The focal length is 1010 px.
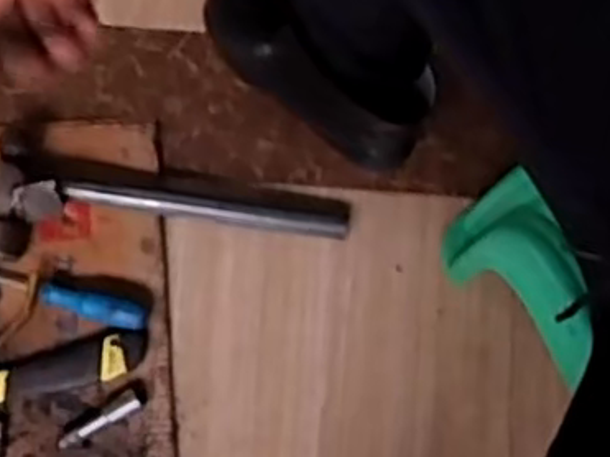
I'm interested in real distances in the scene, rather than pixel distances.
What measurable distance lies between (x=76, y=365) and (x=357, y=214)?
0.30 metres

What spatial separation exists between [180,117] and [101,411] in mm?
291

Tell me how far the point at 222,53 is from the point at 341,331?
29.7 cm

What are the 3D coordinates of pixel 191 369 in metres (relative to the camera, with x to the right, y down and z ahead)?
(-0.104, 0.129, 0.928)

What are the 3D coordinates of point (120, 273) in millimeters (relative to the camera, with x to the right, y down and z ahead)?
(-172, 42, 948)

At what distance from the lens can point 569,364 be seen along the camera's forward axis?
2.466ft

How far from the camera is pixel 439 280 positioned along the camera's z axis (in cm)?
95.0

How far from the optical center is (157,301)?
94.1 cm

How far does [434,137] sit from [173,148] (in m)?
0.26

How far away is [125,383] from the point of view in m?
0.91

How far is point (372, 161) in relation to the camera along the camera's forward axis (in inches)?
36.78

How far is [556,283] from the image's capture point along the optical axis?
740 millimetres

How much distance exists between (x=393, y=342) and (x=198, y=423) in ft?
0.64

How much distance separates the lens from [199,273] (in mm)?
950

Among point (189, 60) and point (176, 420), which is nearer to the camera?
point (176, 420)

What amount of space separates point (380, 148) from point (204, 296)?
213 millimetres

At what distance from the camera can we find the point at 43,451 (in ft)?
2.92

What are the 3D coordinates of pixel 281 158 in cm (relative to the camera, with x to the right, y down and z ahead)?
(-2.2, -6.8, 98.6)

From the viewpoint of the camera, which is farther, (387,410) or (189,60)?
(189,60)

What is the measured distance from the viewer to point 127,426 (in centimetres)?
90.7

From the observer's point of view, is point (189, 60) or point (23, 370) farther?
point (189, 60)
